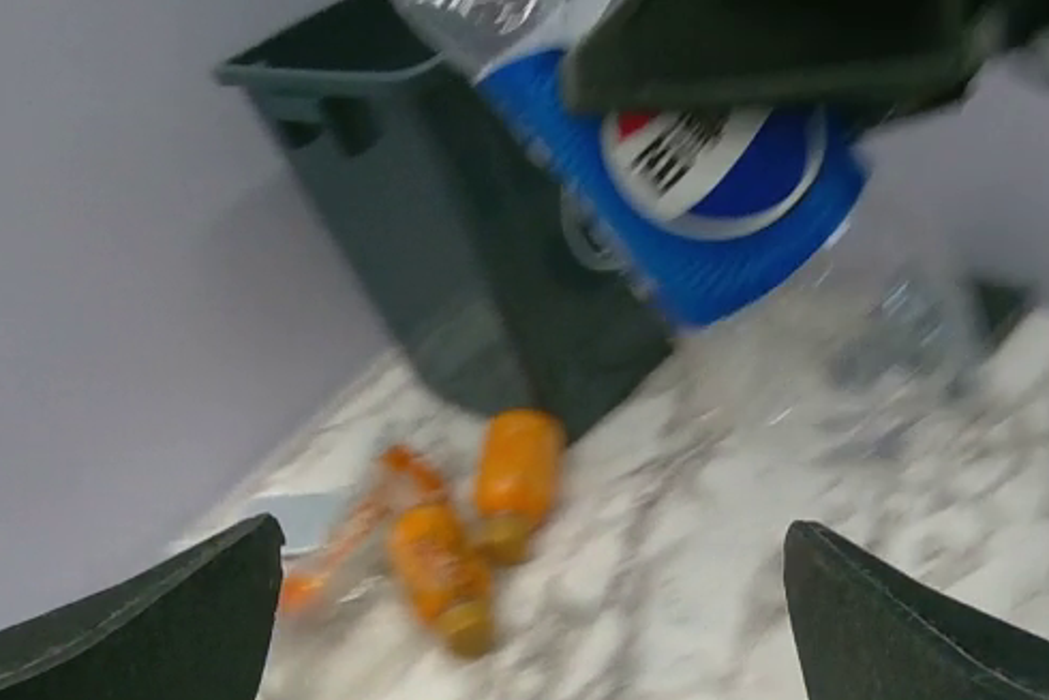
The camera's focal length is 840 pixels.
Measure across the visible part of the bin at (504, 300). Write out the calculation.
Physical size ≈ 41.0 cm
Edge pixels: (300, 21), (593, 422)
Apparent size = √((593 - 300)² + (422 - 21)²) = 497 px
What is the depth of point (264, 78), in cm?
57.9
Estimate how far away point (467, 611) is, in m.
0.57
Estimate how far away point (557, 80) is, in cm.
17.0
